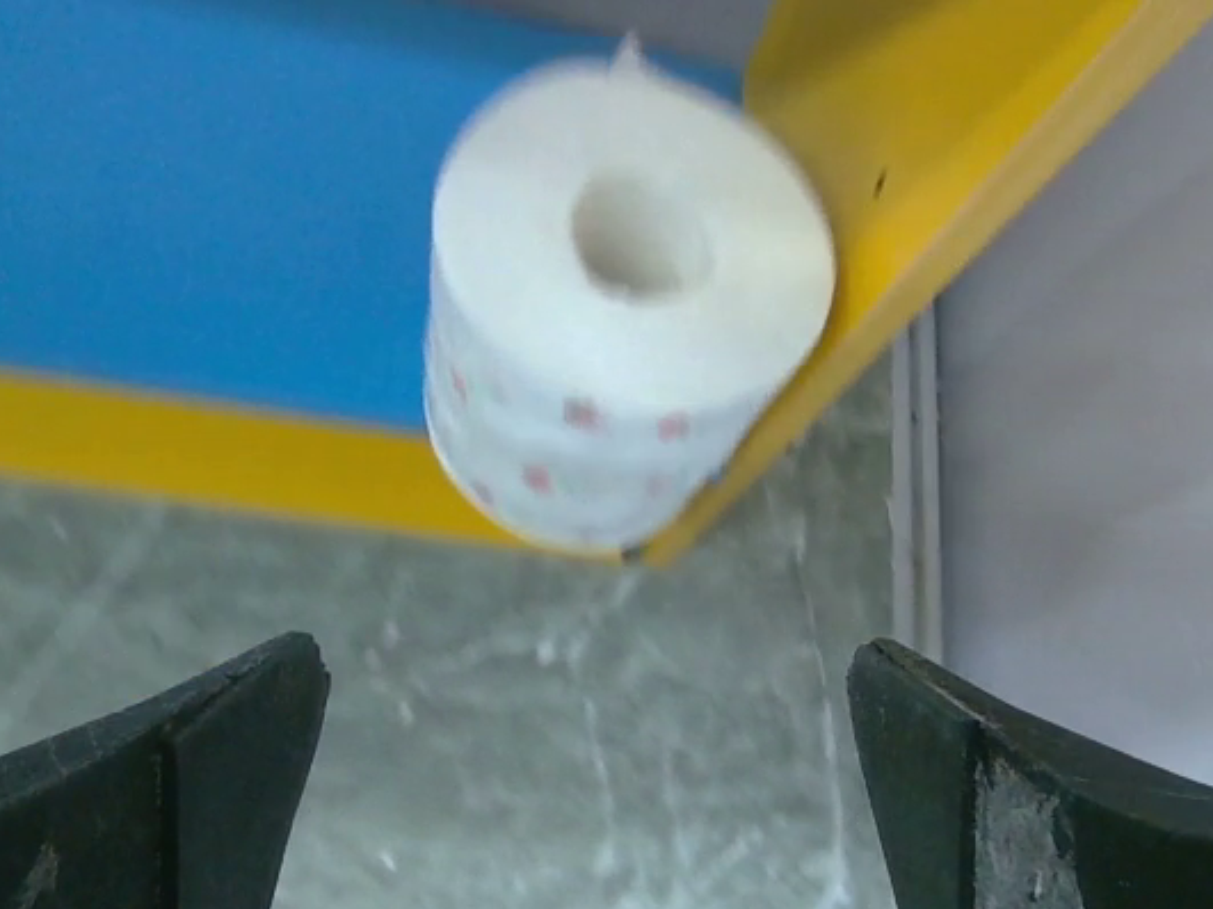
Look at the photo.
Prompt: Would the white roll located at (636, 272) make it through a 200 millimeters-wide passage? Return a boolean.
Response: true

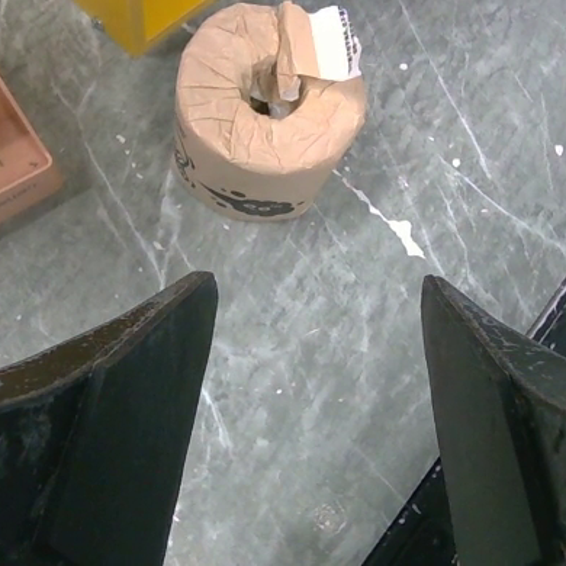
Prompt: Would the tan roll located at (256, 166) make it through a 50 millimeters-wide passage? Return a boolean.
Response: false

